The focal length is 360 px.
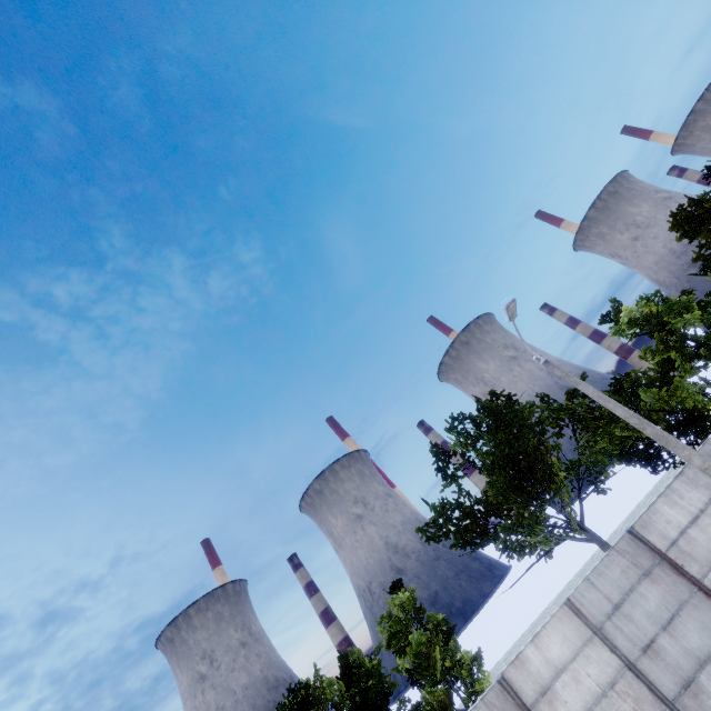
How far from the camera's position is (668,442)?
33.6ft

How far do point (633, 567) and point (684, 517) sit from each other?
2119 millimetres

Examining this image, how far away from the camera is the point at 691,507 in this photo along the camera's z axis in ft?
34.5

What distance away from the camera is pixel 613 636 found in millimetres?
9930

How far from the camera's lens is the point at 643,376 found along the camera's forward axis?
16938 millimetres

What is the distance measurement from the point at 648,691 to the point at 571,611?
2.15 metres

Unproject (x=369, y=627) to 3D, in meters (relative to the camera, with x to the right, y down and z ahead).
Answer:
(3.05, 59.69, 78.12)

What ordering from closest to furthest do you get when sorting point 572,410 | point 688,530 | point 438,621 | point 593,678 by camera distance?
point 593,678, point 688,530, point 572,410, point 438,621

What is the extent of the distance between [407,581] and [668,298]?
77.2m

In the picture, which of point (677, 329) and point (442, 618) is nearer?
point (677, 329)

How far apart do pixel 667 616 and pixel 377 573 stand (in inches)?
3130

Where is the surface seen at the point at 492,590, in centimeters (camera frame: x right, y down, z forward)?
(2685, 4598, 6956)

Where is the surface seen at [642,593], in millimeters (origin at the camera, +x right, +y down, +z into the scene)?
(8160, 6771, 10102)

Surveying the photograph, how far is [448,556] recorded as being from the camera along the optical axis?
7725 centimetres

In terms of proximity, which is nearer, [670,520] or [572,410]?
[670,520]

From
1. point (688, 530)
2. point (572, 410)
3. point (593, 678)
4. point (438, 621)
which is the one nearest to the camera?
point (593, 678)

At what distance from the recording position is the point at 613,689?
9.50 meters

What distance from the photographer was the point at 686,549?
401 inches

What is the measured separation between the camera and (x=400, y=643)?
49.6ft

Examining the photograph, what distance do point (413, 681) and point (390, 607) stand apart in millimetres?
3273

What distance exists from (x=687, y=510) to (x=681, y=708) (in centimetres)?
486

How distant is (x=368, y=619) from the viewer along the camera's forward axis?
78.1 m

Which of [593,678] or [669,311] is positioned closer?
[593,678]
